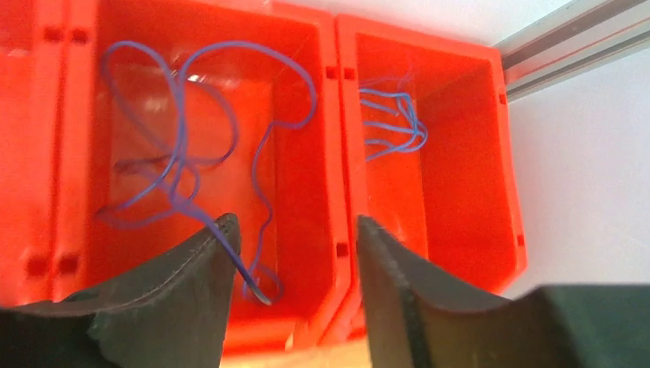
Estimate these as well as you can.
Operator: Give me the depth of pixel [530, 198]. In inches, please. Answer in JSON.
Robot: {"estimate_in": 10.2}
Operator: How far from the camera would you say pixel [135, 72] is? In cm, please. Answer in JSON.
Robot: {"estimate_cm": 22.2}
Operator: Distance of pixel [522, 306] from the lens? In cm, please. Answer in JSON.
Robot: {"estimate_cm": 3.7}
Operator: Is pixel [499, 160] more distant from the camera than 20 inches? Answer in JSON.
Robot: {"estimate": false}
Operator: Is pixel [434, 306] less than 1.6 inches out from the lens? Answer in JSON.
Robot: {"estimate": false}
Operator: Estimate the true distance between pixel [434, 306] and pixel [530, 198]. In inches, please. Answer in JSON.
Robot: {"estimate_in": 9.1}
